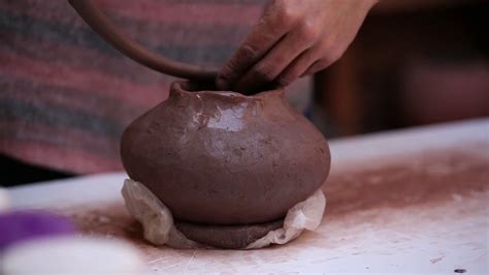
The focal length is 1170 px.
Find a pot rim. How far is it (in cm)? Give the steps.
Pixel: (219, 93)
Opposite edges: (170, 87), (283, 95)
Span in pixels = sqrt((283 - 170)**2 + (95 - 87)**2) = 113 px
Physical span ~ 9.6 cm
Depth = focal length * physical span / span in pixels = 1170 * 9.6 / 113 = 99.4 cm
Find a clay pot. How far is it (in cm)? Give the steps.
Pixel: (226, 154)
Opposite edges: (121, 146), (329, 164)
Span in pixels = sqrt((329 - 121)**2 + (164 - 146)**2) = 209 px
Physical span ~ 16.6 cm
Depth = focal length * physical span / span in pixels = 1170 * 16.6 / 209 = 92.9 cm
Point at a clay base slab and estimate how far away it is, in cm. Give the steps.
Pixel: (226, 234)
Opposite edges: (180, 231), (281, 226)
Span in pixels = sqrt((281 - 180)**2 + (231 - 226)**2) = 101 px
Physical span ~ 8.1 cm
Depth = focal length * physical span / span in pixels = 1170 * 8.1 / 101 = 93.8 cm
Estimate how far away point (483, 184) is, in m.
1.120
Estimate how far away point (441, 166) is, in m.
1.191
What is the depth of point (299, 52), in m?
0.981
